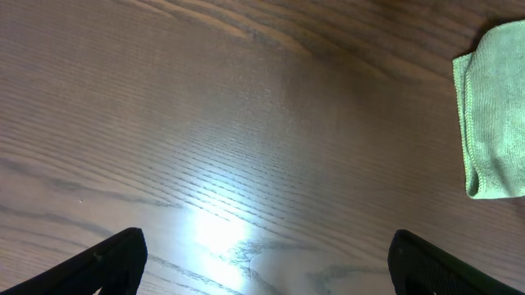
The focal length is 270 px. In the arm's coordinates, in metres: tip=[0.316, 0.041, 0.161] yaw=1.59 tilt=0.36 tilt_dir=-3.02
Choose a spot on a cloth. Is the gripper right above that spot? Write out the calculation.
Cloth: at (489, 70)
Spot straight below the gripper: (270, 164)
Error right in the image ≈ 0.193 m
Error up in the image ≈ 0.090 m
Image right, in the arm's axes = (cos(yaw), sin(yaw)) = (cos(1.59), sin(1.59)) = (-0.019, 1.000)
Image up, in the arm's axes = (-sin(yaw), cos(yaw)) = (-1.000, -0.019)
Move = error right × image right + error up × image up = 0.193 × (-0.019, 1.000) + 0.090 × (-1.000, -0.019) = (-0.094, 0.191) m
Target = tip + move = (0.316, 0.041) + (-0.094, 0.191) = (0.222, 0.232) m
Length of the move = √((-0.094)² + 0.191²) = 0.213 m
Lined up (within 0.02 m)? 0.213 ≥ 0.02, so no
